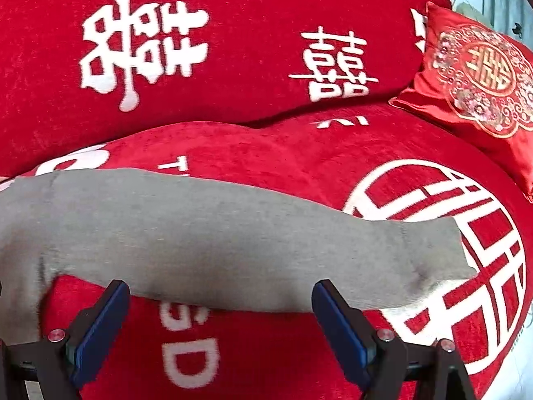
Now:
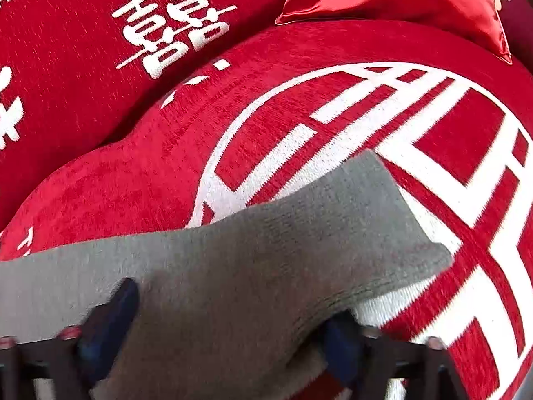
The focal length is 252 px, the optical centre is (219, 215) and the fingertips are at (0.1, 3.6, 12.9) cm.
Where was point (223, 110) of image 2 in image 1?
[370, 156]
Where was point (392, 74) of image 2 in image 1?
[463, 183]
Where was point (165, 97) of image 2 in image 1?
[313, 119]
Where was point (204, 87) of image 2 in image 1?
[351, 130]
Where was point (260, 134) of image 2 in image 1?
[396, 184]
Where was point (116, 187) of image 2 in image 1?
[285, 166]
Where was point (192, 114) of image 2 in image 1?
[344, 146]
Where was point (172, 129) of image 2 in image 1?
[327, 148]
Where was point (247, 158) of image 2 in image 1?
[387, 193]
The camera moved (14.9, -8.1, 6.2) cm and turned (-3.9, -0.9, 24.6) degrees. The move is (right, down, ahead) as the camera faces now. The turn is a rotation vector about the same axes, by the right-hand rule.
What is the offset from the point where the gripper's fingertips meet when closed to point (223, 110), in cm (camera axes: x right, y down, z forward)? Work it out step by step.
In image 1: (370, 156)
Lens distortion: too large to triangulate
Depth by eye ≈ 21.9 cm
Right of the camera ≈ 0.3 cm
Down from the camera ≈ -9.7 cm
Offset = (right, down, depth) − fingertips = (0.3, -9.7, 21.9) − (0.1, 3.6, 12.9) = (0.2, -13.3, 9.0) cm
Between the fingers? no
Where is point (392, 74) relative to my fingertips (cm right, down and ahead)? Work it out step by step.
In image 1: (463, 183)
Lens distortion: too large to triangulate
Depth by eye ≈ 15.2 cm
Right of the camera ≈ 14.8 cm
Down from the camera ≈ -12.2 cm
Offset = (right, down, depth) − fingertips = (14.8, -12.2, 15.2) − (0.1, 3.6, 12.9) = (14.7, -15.8, 2.3) cm
Between the fingers? no
